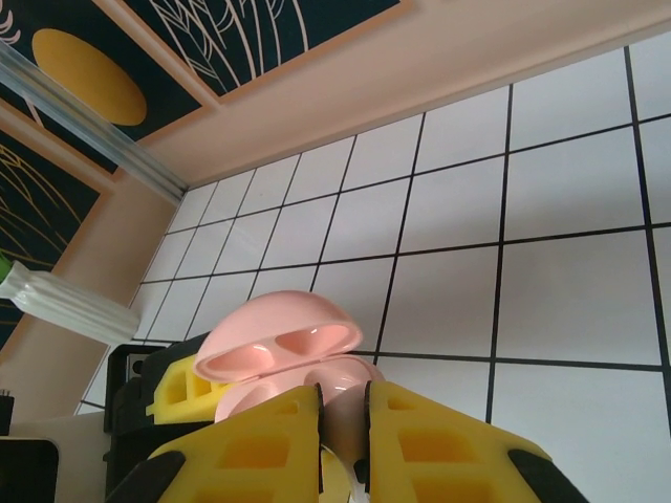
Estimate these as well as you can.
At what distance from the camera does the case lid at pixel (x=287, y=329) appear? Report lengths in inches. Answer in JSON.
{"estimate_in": 4.1}
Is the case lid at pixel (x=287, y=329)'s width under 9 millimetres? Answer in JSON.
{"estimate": false}
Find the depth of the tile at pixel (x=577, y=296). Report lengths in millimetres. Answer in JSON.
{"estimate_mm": 289}
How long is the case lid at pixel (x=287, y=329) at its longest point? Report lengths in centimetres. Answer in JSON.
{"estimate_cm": 4.2}
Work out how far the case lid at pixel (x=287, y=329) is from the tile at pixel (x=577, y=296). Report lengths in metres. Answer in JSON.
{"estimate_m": 0.260}
